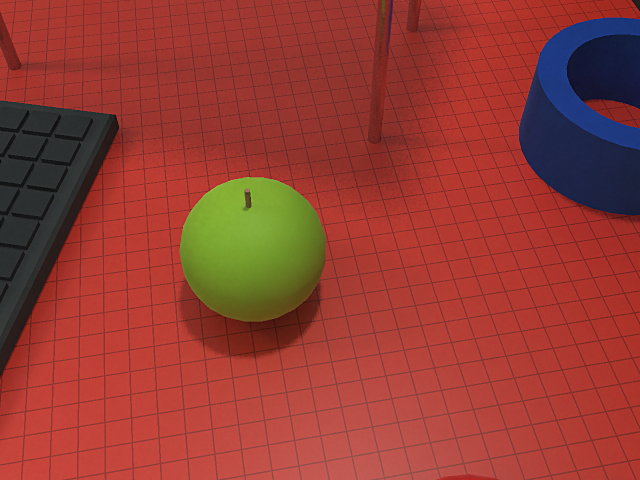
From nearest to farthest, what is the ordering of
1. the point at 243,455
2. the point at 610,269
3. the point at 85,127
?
1. the point at 243,455
2. the point at 610,269
3. the point at 85,127

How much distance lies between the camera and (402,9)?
514 mm

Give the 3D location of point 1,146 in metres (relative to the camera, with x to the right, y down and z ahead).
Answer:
(-0.173, -0.051, 0.410)

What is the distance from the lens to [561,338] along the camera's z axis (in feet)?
1.173

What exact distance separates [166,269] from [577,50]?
25.3 centimetres

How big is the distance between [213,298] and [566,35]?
24.8 centimetres

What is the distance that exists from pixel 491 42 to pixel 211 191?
0.245 metres

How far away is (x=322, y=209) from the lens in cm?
40.6

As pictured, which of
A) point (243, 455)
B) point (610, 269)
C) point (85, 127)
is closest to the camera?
point (243, 455)

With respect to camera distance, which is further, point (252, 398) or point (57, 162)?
point (57, 162)

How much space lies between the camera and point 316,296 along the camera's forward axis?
372 mm

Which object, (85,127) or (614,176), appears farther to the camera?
(85,127)

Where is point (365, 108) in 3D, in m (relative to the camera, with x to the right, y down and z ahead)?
(0.027, -0.079, 0.454)

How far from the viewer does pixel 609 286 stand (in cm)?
37.6

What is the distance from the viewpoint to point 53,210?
38.7 cm

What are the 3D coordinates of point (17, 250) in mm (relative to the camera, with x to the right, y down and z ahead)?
(-147, 5, 367)

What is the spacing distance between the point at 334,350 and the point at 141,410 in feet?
0.299

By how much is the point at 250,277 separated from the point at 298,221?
0.033 metres

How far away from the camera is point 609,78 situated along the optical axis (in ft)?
1.464

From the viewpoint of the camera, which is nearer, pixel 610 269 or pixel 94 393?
pixel 94 393

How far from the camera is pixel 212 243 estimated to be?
32.1 centimetres

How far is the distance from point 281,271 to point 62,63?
249 millimetres

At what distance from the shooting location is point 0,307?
0.351 m
